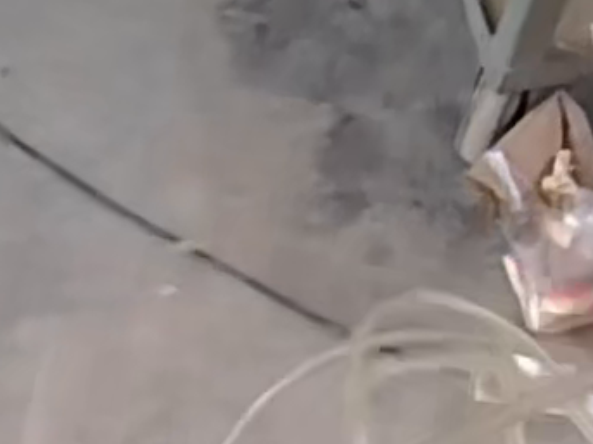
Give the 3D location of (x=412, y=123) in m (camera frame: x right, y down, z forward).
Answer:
(0.144, -0.122, 1.492)

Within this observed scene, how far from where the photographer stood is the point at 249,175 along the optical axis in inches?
57.60

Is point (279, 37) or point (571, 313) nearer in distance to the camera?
point (571, 313)

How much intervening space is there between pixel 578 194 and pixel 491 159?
3.94 inches

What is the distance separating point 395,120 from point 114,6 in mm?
390

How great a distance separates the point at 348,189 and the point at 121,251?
0.945 feet

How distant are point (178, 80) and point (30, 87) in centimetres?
18.7

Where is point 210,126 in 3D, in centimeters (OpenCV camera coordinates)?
(-10.8, -11.9, 149.2)

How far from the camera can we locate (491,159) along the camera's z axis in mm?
1307

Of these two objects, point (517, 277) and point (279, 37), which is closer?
point (517, 277)

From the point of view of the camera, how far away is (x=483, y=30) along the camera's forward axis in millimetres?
1337

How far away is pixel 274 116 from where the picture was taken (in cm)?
148.5

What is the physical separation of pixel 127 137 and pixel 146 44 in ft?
0.414

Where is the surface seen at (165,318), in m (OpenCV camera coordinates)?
(-0.160, 0.118, 1.441)

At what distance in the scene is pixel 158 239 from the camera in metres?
1.452

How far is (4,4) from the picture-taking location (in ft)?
5.076

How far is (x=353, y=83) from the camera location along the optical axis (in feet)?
4.916

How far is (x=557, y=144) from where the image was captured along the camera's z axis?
135.0cm

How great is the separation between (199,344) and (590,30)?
57.2cm

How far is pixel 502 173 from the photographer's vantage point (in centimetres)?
129.4
